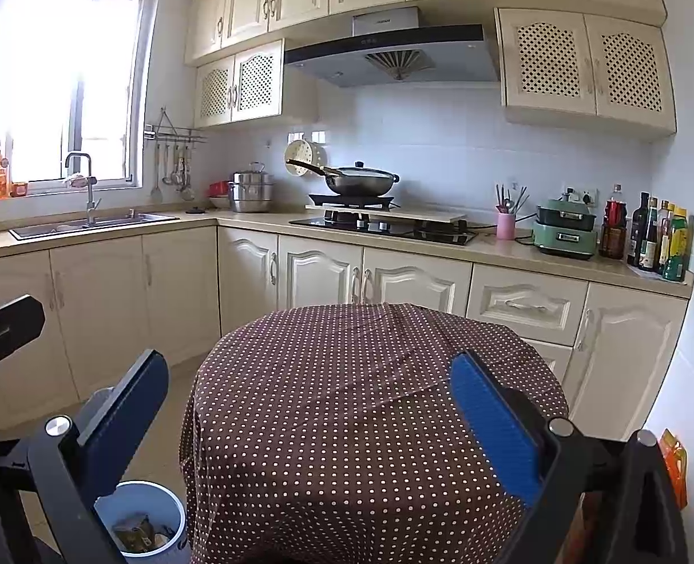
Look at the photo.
the brown polka-dot clothed table @ (367, 395) camera depth: 46.1cm.
the spot at pixel (268, 247) distance from lens: 152.8cm.
measured depth of the spot at pixel (483, 187): 154.2cm.
the spot at pixel (249, 469) distance from lens: 32.1cm.
